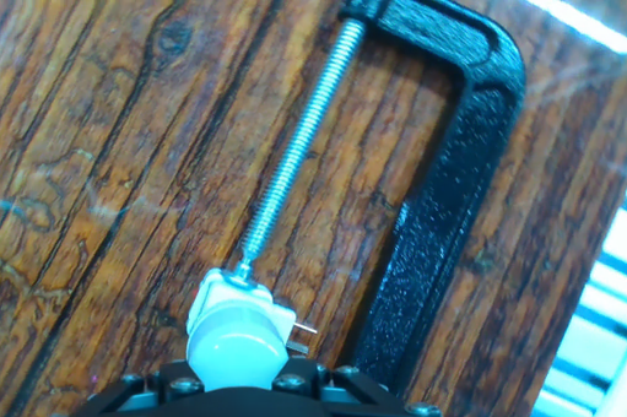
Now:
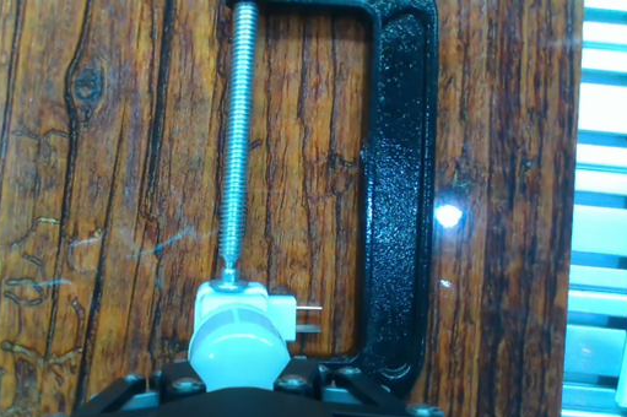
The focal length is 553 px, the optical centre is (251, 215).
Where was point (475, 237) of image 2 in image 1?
[477, 314]
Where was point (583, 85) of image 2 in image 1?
[621, 211]
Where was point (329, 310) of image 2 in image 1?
[320, 336]
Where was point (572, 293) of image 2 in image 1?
[542, 393]
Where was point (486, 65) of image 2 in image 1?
[545, 163]
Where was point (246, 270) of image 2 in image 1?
[257, 271]
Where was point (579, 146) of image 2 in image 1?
[596, 265]
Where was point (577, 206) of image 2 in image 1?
[575, 317]
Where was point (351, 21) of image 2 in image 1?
[442, 75]
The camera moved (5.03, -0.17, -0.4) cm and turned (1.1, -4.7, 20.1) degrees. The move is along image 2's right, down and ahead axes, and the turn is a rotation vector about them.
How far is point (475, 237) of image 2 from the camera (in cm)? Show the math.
Same point in image 1: (477, 314)
Lens distortion: small
Without the rotation = (477, 314) rotated by (-1.1, 4.7, -20.1) degrees = (555, 233)
Parallax in x = 555 - 475 = 80 px
Pixels from centre = 555 - 251 = 304 px
Depth = (focal length * move right - pixels from centre * move ahead) / parallax = (553 * 5.03 - 304 * (-0.4)) / 80 = (2781.59 - (-121.6)) / 80 = 2903.19 / 80 = 36.3 cm
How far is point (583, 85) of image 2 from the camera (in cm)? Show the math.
Same point in image 1: (621, 211)
Lens distortion: small
Without the rotation = (621, 211) rotated by (-1.1, 4.7, -20.1) degrees = (665, 79)
Parallax in x = 665 - 583 = 82 px
Pixels from centre = 665 - 251 = 414 px
Depth = (focal length * move right - pixels from centre * move ahead) / parallax = (553 * 5.03 - 414 * (-0.4)) / 82 = (2781.59 - (-165.6)) / 82 = 2947.19 / 82 = 35.9 cm
